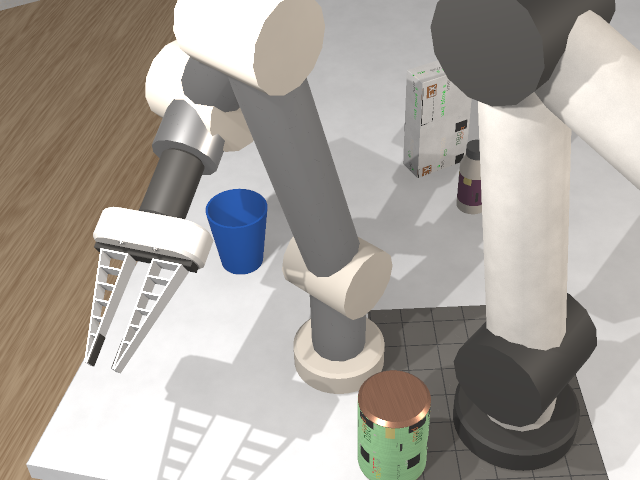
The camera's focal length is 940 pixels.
- camera-to-bottle located at <470, 180> distance: 1.28 m
- greater camera distance (the can located at <393, 426>, the box located at <434, 120>): the box
- the spot at <278, 39> depth: 0.71 m
- 3D distance between the bottle located at <470, 180> and the spot at <278, 39>: 0.63 m
